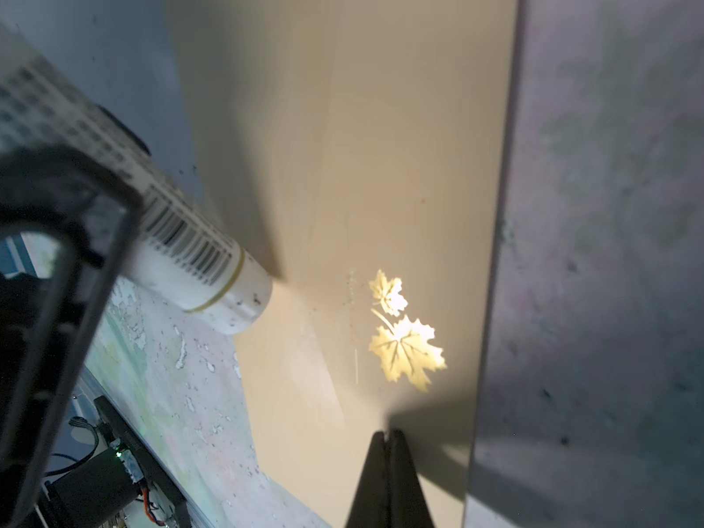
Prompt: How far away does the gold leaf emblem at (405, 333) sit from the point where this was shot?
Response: approx. 7.9 cm

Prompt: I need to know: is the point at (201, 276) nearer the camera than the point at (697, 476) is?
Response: no

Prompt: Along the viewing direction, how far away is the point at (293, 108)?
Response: approx. 8.2 cm

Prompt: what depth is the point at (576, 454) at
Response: approx. 5.9 cm

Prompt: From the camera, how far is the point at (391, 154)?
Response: approx. 6.7 cm

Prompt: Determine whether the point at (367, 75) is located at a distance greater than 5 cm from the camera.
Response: yes

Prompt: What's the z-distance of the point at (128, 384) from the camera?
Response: approx. 31.5 cm

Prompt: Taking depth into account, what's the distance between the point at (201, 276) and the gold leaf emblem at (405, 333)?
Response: approx. 5.6 cm

